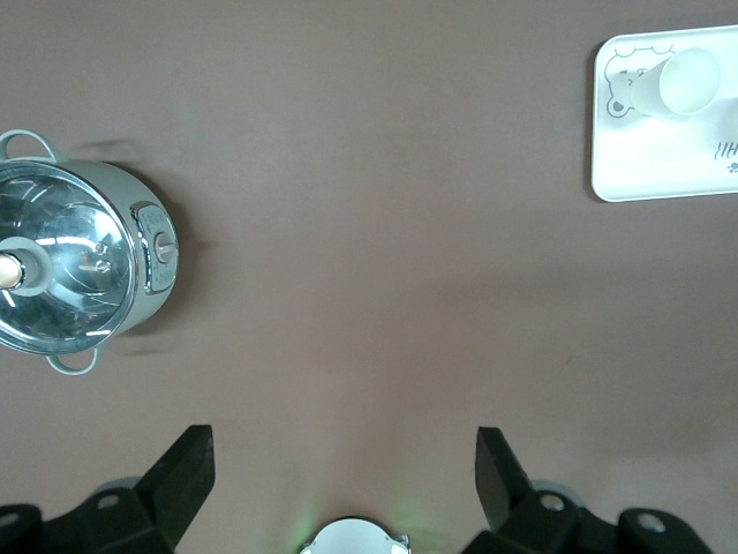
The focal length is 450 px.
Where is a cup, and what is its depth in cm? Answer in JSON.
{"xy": [688, 83], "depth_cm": 58.6}
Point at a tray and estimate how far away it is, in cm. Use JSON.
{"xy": [657, 173], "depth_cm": 63.8}
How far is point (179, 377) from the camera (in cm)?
70.8
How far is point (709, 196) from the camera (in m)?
0.648
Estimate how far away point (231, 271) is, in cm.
67.3
